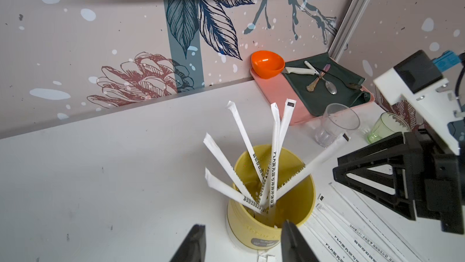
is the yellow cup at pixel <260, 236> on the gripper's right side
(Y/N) Y
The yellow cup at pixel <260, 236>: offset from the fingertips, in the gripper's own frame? 2.1 centimeters to the right, 15.6 centimeters down and 10.1 centimeters forward
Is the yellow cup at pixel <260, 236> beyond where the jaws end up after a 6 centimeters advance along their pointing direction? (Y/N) Y
